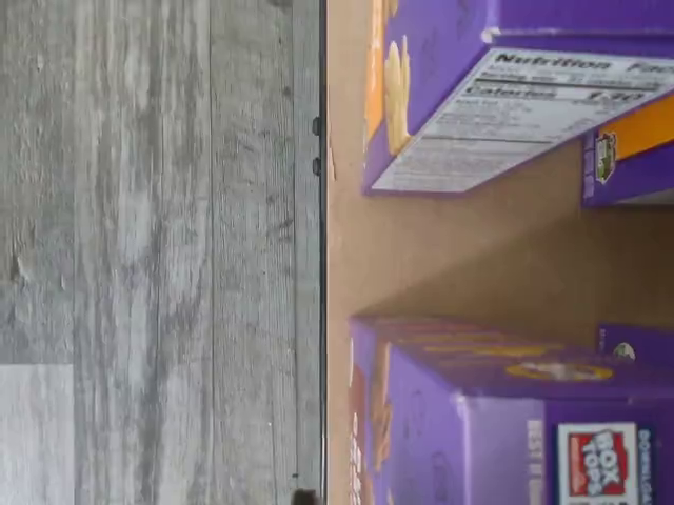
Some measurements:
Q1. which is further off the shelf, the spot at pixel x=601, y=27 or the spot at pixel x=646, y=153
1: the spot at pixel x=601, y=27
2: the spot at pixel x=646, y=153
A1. 1: the spot at pixel x=601, y=27

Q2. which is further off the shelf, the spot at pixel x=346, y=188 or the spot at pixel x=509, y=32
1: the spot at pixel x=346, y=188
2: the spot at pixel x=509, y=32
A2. 2: the spot at pixel x=509, y=32

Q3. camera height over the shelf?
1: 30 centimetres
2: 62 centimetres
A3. 1: 30 centimetres

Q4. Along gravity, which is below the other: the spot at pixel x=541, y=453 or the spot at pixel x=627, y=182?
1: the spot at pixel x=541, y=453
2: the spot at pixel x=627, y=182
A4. 2: the spot at pixel x=627, y=182

